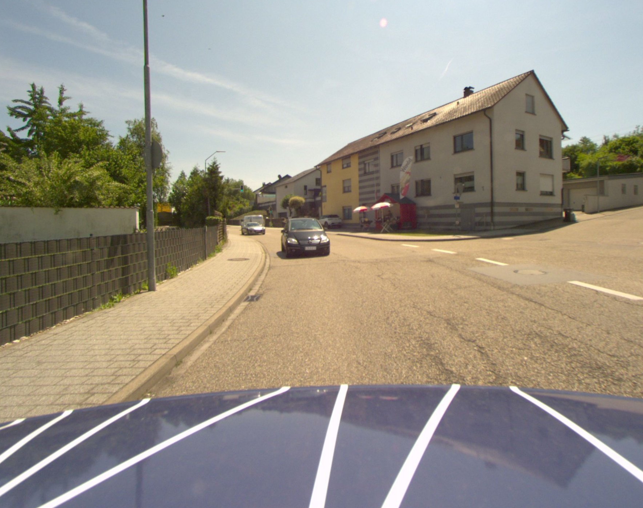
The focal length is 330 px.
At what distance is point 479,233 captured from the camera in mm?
18920

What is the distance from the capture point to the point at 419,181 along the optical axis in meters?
25.6

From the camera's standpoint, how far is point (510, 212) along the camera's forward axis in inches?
802

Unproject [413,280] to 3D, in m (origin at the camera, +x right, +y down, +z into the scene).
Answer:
(2.35, 0.65, 8.23)

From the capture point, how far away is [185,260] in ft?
32.6

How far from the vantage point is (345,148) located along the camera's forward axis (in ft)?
133

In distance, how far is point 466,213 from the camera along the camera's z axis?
21.7 metres

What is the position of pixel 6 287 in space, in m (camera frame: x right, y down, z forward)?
(-3.76, 0.37, 4.32)

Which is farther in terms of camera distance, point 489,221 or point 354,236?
point 354,236

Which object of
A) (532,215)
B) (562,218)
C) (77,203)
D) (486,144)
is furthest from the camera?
(562,218)

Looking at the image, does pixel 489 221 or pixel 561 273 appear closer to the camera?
pixel 561 273

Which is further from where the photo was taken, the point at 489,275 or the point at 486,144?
the point at 486,144

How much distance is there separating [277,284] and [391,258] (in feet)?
17.4

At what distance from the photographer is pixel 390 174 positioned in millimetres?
28501

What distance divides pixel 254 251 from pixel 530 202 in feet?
60.5

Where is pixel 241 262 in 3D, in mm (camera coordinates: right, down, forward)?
(-2860, 264, 12463)

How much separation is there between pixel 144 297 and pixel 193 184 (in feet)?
64.0

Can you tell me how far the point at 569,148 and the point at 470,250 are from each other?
255 ft

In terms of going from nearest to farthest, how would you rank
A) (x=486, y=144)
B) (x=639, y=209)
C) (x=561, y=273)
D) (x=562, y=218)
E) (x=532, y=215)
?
(x=561, y=273), (x=486, y=144), (x=532, y=215), (x=562, y=218), (x=639, y=209)

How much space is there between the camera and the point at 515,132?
20.1m

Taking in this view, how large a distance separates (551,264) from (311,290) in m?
7.05

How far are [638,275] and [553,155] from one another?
19649mm

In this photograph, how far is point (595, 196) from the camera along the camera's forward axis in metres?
25.6
